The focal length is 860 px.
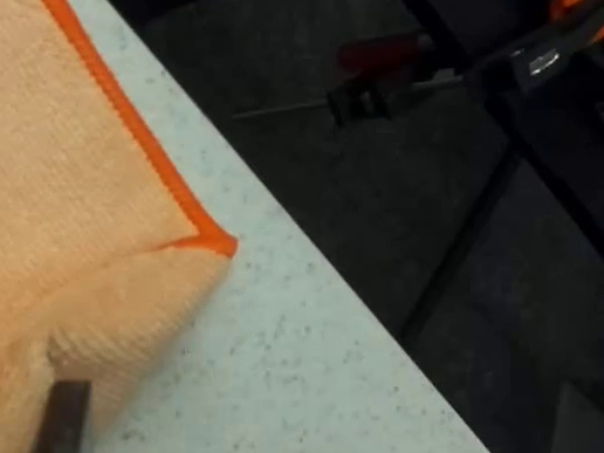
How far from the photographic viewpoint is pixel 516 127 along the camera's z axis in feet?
1.516

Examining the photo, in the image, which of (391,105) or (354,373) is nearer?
(354,373)

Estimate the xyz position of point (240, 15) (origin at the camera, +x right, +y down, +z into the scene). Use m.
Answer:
(-0.086, -0.284, 1.193)

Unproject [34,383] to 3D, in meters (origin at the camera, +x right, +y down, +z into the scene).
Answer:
(-0.059, 0.035, 0.183)

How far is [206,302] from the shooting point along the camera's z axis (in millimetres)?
223

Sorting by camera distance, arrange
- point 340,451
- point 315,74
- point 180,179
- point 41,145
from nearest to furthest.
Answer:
point 41,145, point 180,179, point 340,451, point 315,74

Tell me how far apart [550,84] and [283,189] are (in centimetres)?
78.1

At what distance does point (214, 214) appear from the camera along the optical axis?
0.732 feet

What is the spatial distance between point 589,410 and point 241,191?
0.105 meters

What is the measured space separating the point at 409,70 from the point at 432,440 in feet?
0.821

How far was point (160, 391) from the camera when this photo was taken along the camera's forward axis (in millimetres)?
217

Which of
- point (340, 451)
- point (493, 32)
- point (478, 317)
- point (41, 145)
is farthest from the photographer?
point (478, 317)

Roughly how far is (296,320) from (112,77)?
0.083 metres

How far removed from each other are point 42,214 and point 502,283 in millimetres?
1340

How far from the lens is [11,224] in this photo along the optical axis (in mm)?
194

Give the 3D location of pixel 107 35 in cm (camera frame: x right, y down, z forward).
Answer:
(-4.7, -4.6, 20.6)

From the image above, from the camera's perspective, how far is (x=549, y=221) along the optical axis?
1.531 meters

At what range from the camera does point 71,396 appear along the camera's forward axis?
141 millimetres

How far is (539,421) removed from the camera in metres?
1.534

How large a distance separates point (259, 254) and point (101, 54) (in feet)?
0.218

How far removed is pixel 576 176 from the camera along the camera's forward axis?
0.482 meters

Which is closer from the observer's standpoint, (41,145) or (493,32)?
(41,145)

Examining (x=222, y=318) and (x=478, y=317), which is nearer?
(x=222, y=318)
